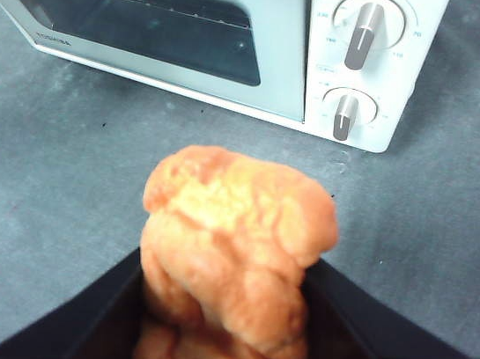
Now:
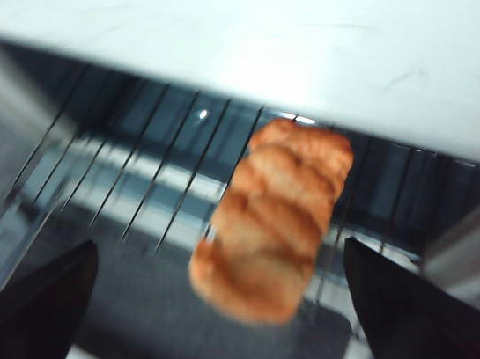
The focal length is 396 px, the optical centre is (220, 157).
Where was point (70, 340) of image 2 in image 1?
on the gripper
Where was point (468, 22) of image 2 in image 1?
out of view
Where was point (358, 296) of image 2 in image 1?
on the gripper
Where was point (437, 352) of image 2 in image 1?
on the gripper
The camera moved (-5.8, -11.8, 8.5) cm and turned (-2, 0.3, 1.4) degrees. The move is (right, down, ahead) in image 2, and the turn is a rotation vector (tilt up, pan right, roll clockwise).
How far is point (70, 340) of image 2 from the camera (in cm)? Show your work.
In image 1: it moves with the camera, so can't triangulate
Estimated depth: about 10.6 cm
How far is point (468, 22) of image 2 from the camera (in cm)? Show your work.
In image 1: out of view, so can't triangulate
Estimated depth: about 10.7 cm
